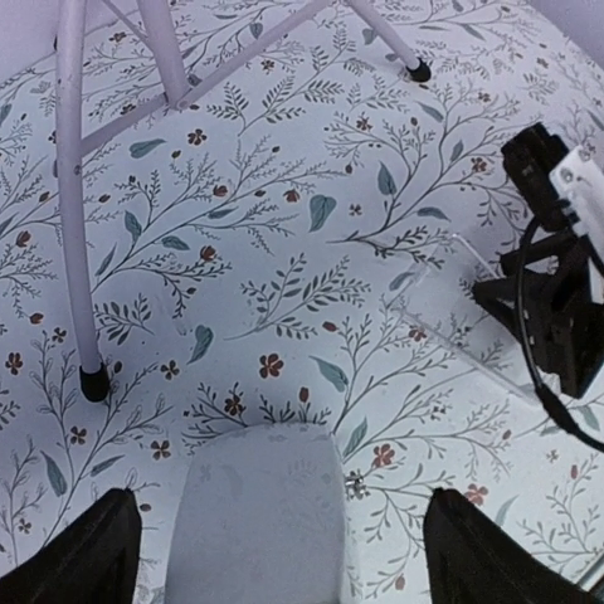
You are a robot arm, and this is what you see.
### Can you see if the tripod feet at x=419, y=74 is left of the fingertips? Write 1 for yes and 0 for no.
0

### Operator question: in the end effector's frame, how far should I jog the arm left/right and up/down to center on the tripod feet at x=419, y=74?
Go 12.8 centimeters right and 12.4 centimeters up.

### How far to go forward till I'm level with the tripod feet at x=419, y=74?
34.4 centimeters in the pointing direction.

